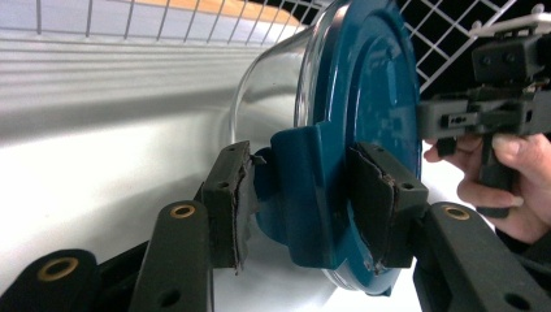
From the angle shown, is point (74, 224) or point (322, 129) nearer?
point (322, 129)

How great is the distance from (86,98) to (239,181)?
0.129 m

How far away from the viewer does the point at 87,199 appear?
0.125 meters

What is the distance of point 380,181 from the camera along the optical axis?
7.8 cm

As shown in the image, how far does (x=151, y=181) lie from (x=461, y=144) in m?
0.264

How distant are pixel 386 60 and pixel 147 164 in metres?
0.149

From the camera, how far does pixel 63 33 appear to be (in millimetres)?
181

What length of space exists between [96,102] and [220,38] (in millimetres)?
161

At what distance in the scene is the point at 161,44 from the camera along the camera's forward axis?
0.743ft

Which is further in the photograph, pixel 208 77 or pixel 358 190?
pixel 208 77

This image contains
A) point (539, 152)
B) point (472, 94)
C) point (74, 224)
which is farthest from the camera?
point (472, 94)

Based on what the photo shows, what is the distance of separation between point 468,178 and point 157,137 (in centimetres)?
27.3

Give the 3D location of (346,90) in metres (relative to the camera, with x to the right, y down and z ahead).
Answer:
(0.025, -0.023, 0.100)

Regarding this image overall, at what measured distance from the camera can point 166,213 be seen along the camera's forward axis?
0.068m

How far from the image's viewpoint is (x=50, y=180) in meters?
0.122

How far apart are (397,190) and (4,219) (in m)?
0.139

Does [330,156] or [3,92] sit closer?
[330,156]

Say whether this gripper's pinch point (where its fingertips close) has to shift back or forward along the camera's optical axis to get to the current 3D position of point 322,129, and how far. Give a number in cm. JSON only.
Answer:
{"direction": "back", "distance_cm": 2.5}

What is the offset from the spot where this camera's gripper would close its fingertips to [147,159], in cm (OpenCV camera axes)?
(-8.0, -0.6, 4.0)

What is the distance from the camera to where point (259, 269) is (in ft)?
0.533

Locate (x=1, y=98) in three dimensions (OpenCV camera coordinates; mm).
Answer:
(-131, -28, 134)

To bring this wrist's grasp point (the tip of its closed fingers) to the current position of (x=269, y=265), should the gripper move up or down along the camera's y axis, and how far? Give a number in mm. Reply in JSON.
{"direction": "down", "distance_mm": 58}

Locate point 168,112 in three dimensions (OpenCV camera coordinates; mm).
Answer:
(-70, -28, 183)

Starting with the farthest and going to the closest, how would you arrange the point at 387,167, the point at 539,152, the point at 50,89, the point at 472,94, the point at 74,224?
the point at 472,94
the point at 539,152
the point at 50,89
the point at 74,224
the point at 387,167

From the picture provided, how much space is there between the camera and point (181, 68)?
219 mm

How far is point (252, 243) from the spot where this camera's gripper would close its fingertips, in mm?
77

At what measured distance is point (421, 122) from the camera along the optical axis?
0.631 ft
